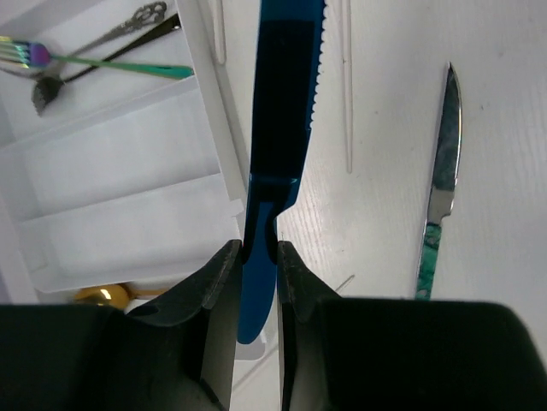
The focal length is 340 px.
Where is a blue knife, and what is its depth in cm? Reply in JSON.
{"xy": [286, 86], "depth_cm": 10.6}
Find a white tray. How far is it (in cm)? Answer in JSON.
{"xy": [112, 155], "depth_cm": 34.3}
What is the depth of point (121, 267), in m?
0.37
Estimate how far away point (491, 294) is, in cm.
26.7
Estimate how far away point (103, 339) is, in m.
0.03
